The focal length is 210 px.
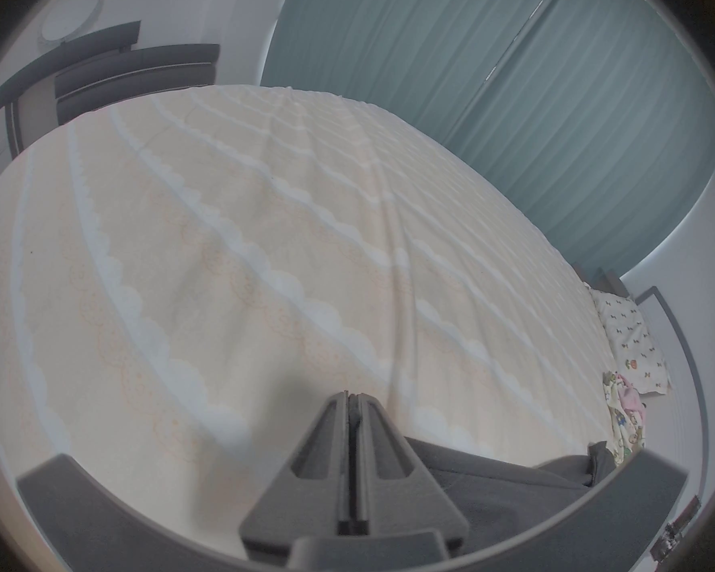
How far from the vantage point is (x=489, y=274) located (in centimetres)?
25.1

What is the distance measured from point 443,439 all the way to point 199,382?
0.455 feet

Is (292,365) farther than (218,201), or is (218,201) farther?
(218,201)

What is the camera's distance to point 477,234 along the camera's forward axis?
317mm

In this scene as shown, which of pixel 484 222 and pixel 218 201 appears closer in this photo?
pixel 218 201

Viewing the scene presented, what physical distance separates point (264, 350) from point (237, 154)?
0.21 metres

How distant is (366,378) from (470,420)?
0.284 feet

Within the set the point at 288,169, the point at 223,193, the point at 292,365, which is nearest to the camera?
the point at 292,365

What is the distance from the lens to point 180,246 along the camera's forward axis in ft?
0.35

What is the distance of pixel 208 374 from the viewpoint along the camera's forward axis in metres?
0.08

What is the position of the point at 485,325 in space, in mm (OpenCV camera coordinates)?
(126, 39, 185)

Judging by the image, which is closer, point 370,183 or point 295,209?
point 295,209

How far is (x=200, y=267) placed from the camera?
106mm

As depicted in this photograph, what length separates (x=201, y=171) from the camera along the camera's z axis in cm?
14.9

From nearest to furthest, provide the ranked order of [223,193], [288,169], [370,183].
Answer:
[223,193], [288,169], [370,183]

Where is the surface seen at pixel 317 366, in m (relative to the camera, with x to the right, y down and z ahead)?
(-0.021, 0.042, 0.104)

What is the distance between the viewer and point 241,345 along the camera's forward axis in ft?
0.31

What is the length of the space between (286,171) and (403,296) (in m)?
0.17

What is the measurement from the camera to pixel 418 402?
0.374ft

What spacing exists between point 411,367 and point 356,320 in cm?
4.6

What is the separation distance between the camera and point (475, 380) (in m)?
0.14

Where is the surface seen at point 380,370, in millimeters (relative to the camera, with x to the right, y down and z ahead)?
(14, 49, 116)

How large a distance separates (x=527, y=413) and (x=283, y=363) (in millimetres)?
220
